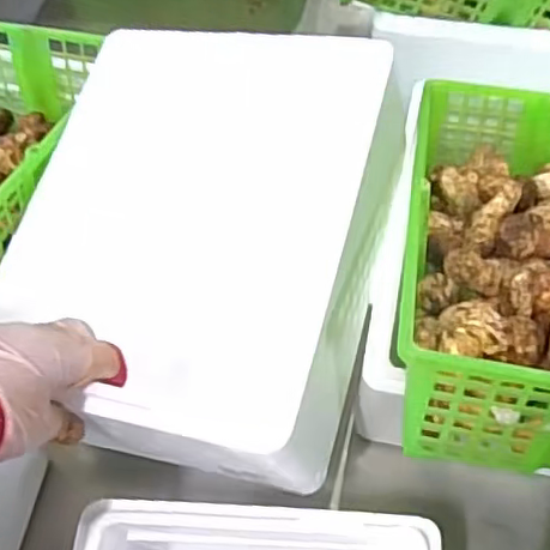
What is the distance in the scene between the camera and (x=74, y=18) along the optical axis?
0.999m

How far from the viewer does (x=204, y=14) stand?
3.101 ft

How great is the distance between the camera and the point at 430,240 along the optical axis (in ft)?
1.765

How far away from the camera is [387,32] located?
70.7 cm

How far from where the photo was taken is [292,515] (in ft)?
1.505

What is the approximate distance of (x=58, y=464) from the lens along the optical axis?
1.989 ft

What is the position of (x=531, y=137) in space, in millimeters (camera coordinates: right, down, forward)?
(222, -118, 628)

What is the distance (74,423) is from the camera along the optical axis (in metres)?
0.438

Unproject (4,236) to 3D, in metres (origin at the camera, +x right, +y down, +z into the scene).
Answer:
(-0.187, -0.025, 0.512)

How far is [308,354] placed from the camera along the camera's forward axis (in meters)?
0.413

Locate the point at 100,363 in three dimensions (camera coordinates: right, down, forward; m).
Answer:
(-0.102, 0.053, 0.424)

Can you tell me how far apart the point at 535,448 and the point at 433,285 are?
13.2 cm

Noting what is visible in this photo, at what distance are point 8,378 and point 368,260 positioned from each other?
0.805ft

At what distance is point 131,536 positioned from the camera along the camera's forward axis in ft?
1.571

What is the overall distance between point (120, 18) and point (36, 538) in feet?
2.239
